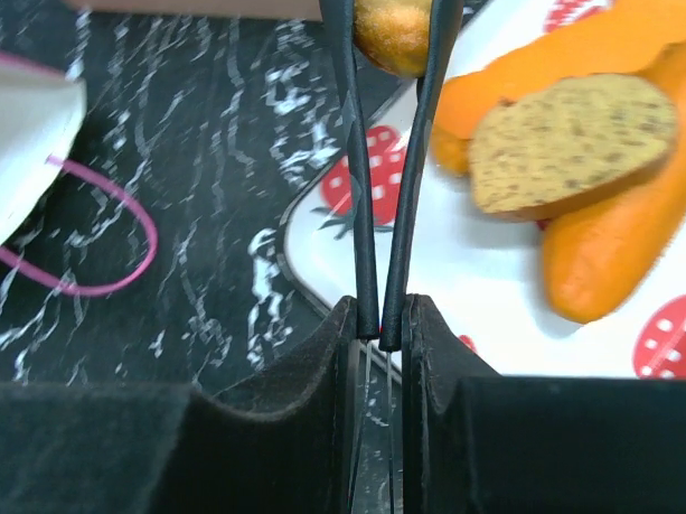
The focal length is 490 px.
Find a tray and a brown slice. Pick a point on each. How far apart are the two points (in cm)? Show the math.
Tray: pixel (661, 337), depth ≈ 29.3 cm
Brown slice: pixel (572, 143), depth ≈ 26.5 cm
Offset in the image plane ≈ 12.8 cm
Depth offset = 29.3 - 26.5 = 2.8 cm
Total distance = √(offset in the image plane² + depth offset²) = √(12.8² + 2.8²) = 13.1 cm
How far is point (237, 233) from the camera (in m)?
0.343
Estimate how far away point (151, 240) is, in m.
0.348
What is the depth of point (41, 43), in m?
0.408
